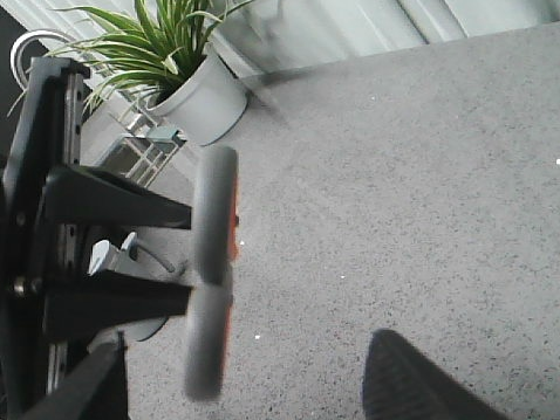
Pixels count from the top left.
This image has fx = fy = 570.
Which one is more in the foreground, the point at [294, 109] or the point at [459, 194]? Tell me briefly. The point at [459, 194] sits closer.
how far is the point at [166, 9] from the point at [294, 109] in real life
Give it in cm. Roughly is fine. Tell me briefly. It's about 29 cm.
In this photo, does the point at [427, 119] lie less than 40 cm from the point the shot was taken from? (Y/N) N
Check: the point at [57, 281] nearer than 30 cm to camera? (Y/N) Y
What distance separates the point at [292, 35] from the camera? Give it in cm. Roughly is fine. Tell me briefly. The camera is 103 cm from the point at [292, 35].
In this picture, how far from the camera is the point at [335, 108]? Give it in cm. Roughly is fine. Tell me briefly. It's 89 cm away.
